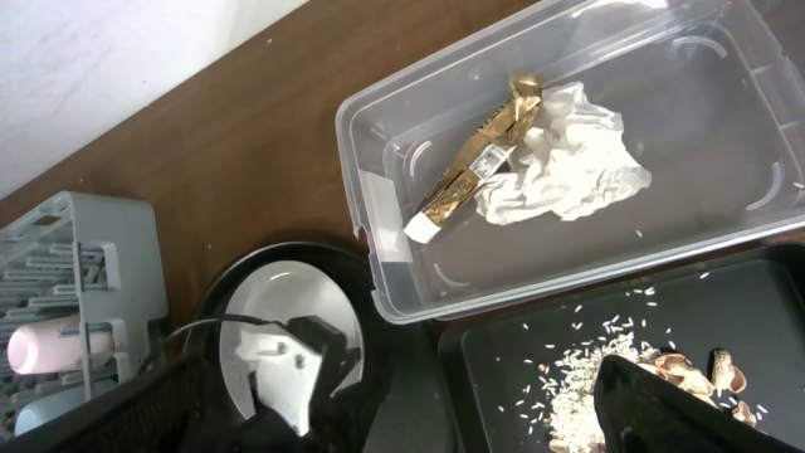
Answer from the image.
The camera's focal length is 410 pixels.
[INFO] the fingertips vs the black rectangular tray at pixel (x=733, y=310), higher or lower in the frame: lower
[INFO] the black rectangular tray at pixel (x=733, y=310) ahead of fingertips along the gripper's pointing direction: 17 centimeters
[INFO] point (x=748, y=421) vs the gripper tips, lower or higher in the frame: lower
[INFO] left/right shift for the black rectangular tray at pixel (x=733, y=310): right 24 centimeters
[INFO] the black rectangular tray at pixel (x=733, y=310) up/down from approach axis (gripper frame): down 11 centimeters
